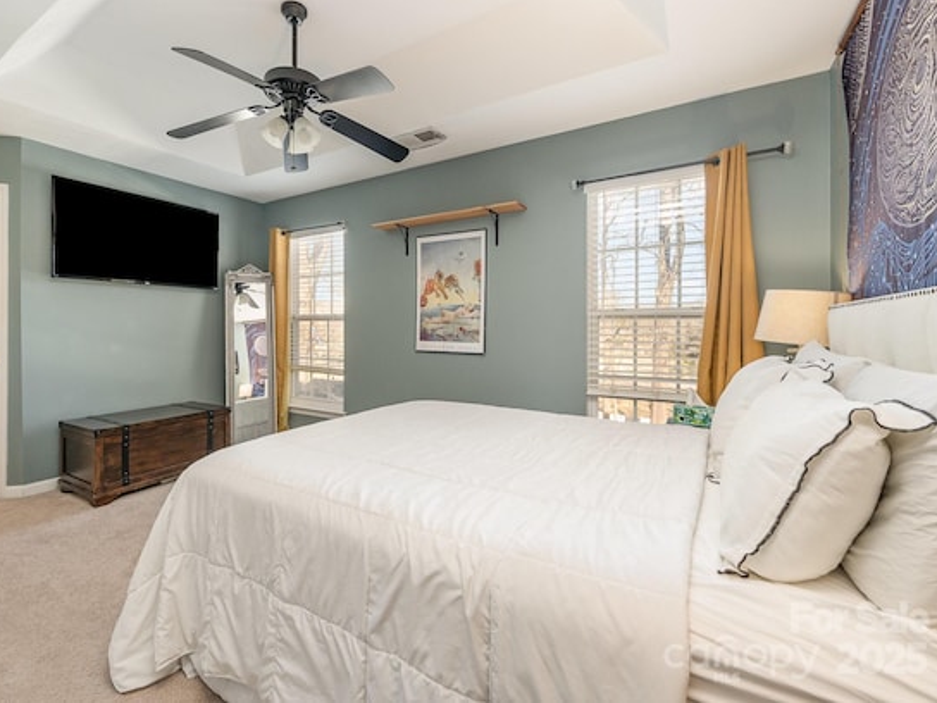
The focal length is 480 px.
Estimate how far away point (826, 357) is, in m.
1.429
